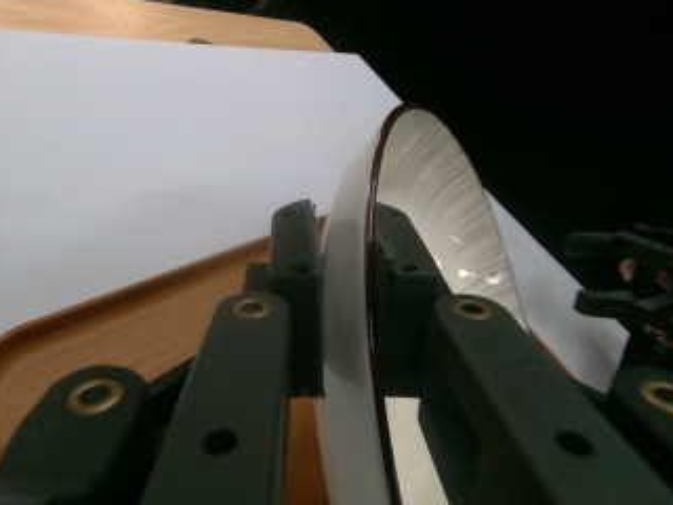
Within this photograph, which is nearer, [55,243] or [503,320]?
[503,320]

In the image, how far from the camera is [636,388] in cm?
6.4

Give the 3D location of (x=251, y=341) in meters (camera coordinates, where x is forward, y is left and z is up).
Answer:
(0.067, 0.013, -0.013)

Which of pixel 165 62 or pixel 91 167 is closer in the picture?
pixel 91 167

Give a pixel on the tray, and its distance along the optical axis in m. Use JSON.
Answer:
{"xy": [72, 339], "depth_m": 0.204}

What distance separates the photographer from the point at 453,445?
74 millimetres

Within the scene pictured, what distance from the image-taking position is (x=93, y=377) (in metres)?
0.06

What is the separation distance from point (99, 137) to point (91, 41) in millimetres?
121

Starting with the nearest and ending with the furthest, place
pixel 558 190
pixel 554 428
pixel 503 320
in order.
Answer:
pixel 554 428 < pixel 503 320 < pixel 558 190

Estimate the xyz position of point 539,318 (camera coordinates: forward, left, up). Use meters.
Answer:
(0.474, -0.203, -0.067)

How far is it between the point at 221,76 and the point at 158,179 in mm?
180

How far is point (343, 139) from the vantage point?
48.8 centimetres

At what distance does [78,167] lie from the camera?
271 millimetres

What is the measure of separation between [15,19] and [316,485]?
0.42m

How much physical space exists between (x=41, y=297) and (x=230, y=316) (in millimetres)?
186

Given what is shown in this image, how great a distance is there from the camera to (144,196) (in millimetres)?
287

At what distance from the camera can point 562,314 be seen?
1.661 feet

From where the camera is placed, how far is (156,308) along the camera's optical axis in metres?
0.24
